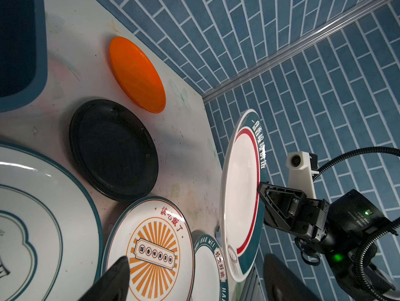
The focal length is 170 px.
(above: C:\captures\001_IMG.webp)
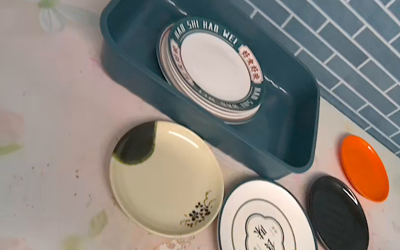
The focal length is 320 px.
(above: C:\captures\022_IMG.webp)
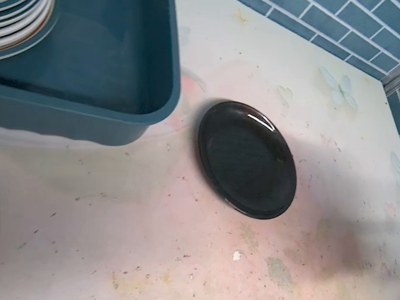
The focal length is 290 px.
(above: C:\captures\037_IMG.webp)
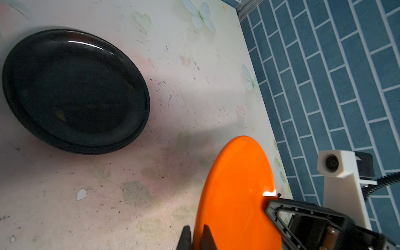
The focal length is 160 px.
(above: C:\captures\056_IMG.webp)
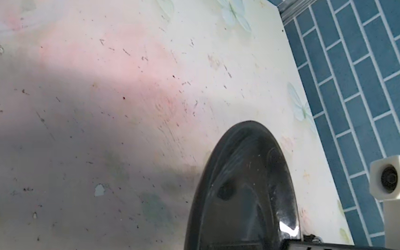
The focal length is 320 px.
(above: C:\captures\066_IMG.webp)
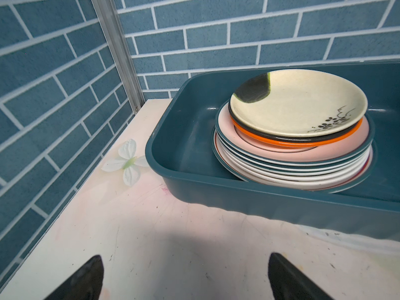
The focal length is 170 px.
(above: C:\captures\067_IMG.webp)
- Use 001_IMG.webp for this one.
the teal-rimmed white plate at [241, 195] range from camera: 21.1 cm.
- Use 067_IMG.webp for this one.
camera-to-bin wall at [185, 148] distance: 28.6 cm.
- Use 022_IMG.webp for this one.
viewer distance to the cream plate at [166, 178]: 43.2 cm.
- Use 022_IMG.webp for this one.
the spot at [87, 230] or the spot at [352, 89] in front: The spot at [87, 230].
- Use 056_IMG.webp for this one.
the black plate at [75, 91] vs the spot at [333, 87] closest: The black plate at [75, 91].
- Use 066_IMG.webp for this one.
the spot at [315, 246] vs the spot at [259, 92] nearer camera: The spot at [315, 246].
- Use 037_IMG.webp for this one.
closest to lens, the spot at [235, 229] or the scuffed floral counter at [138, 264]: The scuffed floral counter at [138, 264].
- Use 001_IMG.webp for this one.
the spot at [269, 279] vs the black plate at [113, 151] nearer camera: The spot at [269, 279].
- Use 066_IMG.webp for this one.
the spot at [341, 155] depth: 73.6 cm.
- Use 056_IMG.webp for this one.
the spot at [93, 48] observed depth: 22.3 cm.
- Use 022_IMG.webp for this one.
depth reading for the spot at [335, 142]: 66.1 cm.
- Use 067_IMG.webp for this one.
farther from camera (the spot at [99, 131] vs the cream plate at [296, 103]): The spot at [99, 131].
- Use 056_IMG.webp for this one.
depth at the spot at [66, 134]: 17.9 cm.
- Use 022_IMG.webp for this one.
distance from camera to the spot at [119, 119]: 44.9 cm.
